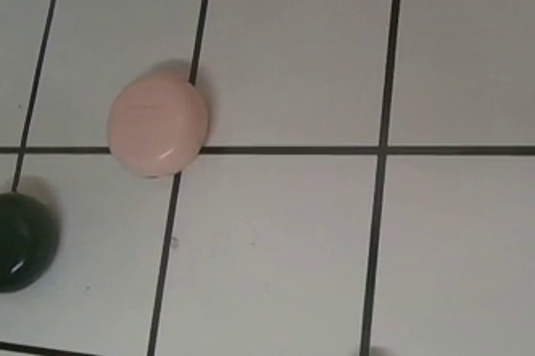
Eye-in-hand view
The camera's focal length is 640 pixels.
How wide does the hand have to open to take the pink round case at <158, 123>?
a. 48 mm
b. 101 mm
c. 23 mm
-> a
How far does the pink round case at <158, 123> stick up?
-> 19 mm
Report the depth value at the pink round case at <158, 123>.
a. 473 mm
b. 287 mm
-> b
